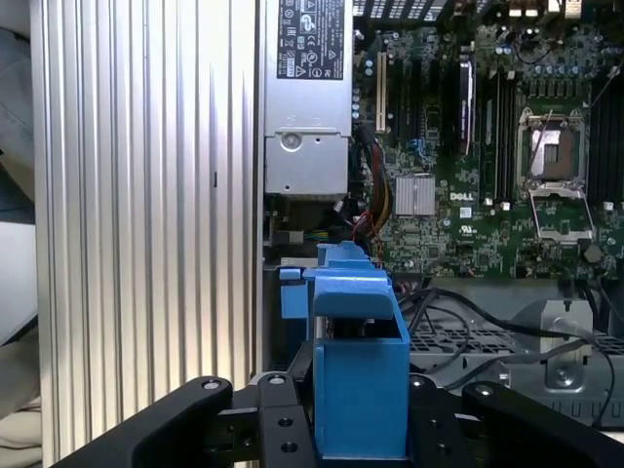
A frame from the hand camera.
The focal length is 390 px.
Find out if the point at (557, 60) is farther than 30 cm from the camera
Yes.
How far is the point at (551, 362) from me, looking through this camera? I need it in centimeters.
The camera is 36.2 cm from the point at (551, 362).
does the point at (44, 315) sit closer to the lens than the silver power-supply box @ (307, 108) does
No.
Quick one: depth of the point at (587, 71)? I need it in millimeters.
Estimated at 427 mm.
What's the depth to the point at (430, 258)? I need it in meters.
It's 0.440 m away.
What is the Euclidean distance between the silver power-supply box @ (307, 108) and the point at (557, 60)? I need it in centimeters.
Estimated: 32.6 cm.
